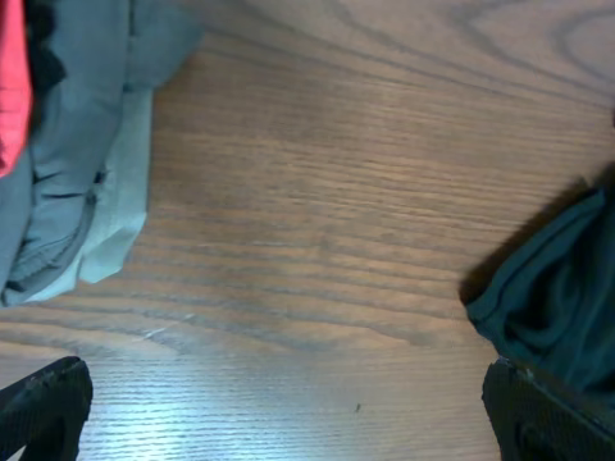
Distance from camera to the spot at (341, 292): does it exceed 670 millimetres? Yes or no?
no

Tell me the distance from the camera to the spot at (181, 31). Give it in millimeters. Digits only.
247

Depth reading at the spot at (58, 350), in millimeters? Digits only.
240

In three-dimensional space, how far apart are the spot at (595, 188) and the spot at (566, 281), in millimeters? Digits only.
91

